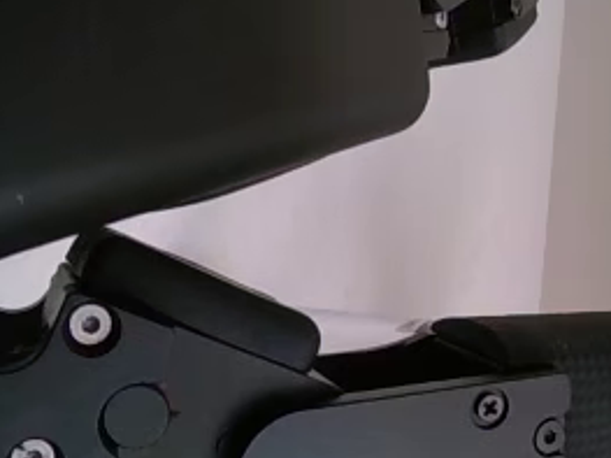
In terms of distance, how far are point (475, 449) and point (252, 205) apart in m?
0.212

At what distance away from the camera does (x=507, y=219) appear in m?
0.533

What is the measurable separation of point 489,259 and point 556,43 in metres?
0.155

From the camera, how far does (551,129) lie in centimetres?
58.9

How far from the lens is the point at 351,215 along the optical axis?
0.361 metres

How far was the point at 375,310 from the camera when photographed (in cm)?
38.8

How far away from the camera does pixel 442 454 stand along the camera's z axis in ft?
0.314

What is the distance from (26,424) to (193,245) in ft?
0.628

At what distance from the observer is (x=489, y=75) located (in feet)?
1.560

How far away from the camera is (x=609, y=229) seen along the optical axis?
1.960 ft

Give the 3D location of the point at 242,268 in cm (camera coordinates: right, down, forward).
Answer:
(-2.0, 1.3, 30.2)

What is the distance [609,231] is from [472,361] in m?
0.529

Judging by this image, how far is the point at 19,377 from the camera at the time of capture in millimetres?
85

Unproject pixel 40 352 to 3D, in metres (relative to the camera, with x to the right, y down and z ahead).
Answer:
(-0.025, 0.012, 0.086)

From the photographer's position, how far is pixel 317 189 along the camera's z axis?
33.7 centimetres

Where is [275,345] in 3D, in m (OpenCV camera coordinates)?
(-0.003, 0.012, 0.093)
